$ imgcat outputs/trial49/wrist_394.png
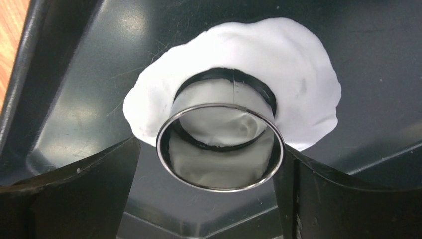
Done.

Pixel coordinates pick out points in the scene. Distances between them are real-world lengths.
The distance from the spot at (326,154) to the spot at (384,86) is 6.4cm.
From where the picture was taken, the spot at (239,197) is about 21.8cm away.
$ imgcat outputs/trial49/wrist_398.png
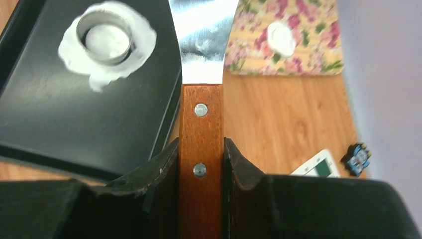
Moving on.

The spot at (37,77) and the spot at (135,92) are 13.1cm apart.
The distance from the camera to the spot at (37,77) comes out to 29.5cm.
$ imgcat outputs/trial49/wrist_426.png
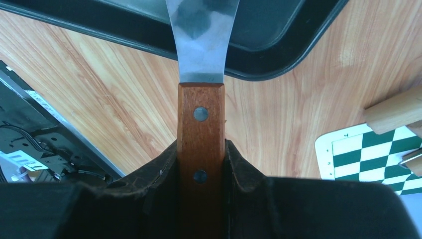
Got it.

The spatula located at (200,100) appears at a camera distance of 9.7cm.
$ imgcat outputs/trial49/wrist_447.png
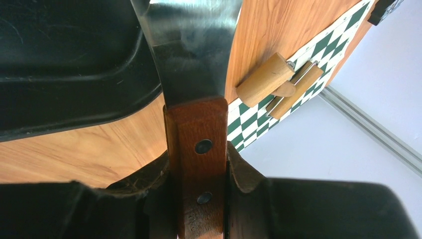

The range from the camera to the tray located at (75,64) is 11.3cm.
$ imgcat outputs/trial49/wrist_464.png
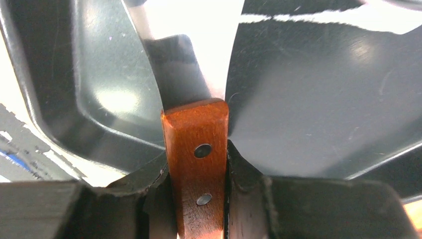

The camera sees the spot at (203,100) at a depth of 8.2cm.
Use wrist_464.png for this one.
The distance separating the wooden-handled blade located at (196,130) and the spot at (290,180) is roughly 4.7cm.
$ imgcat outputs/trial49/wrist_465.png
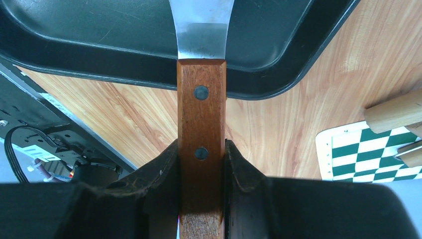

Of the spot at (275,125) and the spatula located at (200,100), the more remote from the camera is the spot at (275,125).
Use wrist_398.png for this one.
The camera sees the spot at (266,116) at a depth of 41.6cm.
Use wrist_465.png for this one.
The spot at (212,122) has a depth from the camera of 10.2cm.
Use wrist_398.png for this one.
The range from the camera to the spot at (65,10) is 31.3cm.
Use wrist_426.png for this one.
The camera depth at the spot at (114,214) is 4.0cm.
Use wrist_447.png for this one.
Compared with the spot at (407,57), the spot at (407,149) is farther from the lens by 10.2cm.
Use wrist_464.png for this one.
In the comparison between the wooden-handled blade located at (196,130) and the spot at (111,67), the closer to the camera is the wooden-handled blade located at (196,130).
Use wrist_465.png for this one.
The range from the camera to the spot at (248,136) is 29.0cm.
